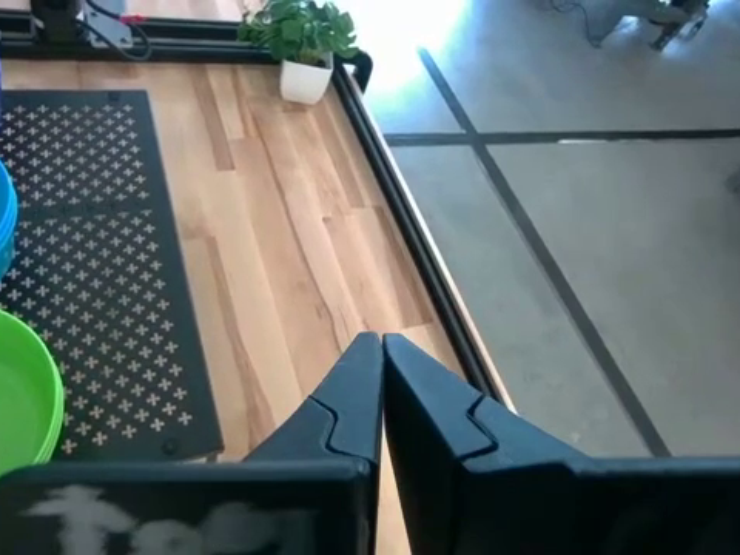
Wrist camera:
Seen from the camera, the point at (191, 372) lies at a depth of 313 millimetres.
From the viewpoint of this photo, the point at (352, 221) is 626 millimetres away.
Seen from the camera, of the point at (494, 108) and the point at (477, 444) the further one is the point at (494, 108).
